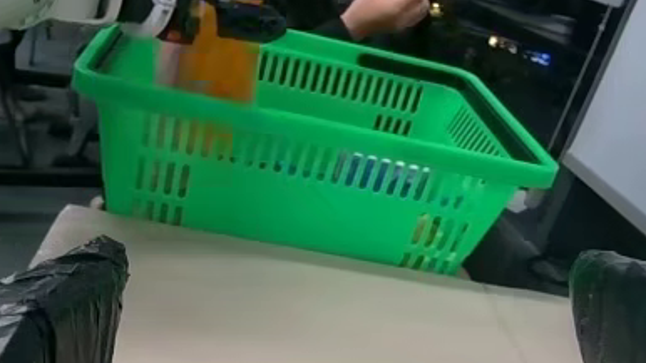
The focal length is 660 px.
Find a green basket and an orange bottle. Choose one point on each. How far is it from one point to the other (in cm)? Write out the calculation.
Green basket: at (303, 148), depth ≈ 54.4 cm
Orange bottle: at (206, 64), depth ≈ 55.6 cm
Difference in the image plane ≈ 10.9 cm
Depth difference = 55.6 - 54.4 = 1.2 cm
Distance = √(difference in the image plane² + depth difference²) = √(10.9² + 1.2²) = 11.0 cm
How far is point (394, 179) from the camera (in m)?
0.561
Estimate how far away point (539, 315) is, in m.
0.576
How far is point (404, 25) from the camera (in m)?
0.821
